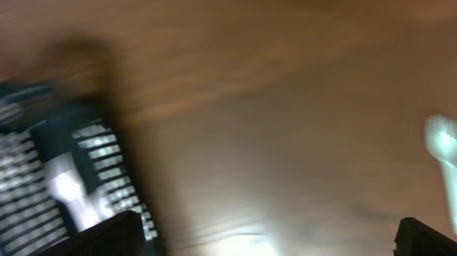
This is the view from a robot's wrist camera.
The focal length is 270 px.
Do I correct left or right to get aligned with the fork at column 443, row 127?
right
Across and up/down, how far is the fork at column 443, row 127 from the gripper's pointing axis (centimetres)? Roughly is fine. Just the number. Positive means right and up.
(21, -6)
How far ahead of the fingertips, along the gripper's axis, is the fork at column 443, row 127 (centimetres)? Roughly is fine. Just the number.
24
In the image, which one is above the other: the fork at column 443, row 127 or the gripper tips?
the fork at column 443, row 127
